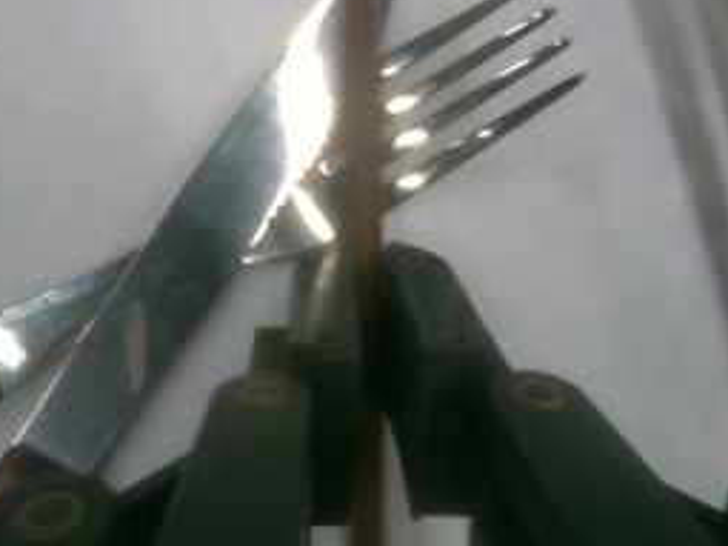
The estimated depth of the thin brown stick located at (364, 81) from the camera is 10.5 cm.
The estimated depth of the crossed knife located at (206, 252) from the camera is 10.0 cm.
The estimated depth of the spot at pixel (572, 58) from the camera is 11.5 cm.
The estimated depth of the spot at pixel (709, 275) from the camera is 12.1 cm.
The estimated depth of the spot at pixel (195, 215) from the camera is 9.9 cm.
